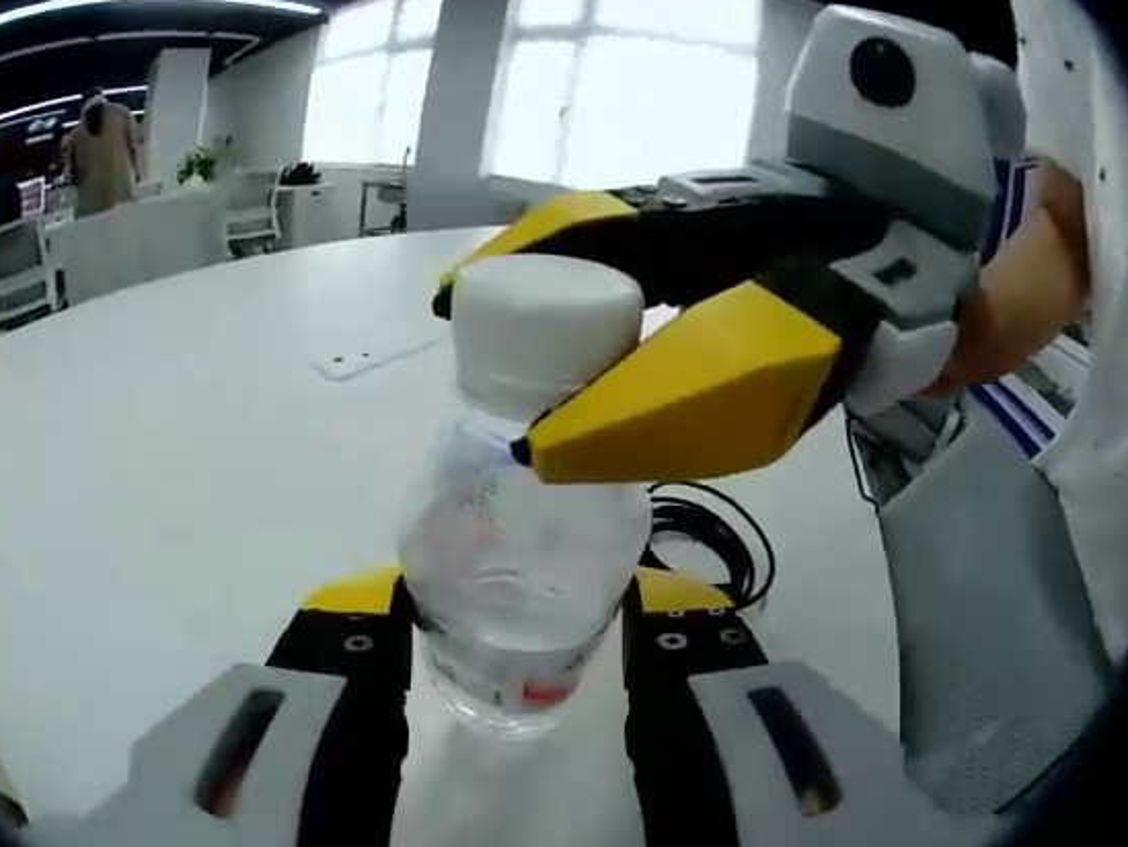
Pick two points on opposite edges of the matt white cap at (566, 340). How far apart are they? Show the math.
Real span: about 2.9 cm
Endpoints: (453, 340), (635, 340)
Span in the image = 635 - 453 = 182 px
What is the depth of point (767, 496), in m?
0.351
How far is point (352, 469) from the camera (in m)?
0.310
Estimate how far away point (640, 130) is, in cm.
226.1
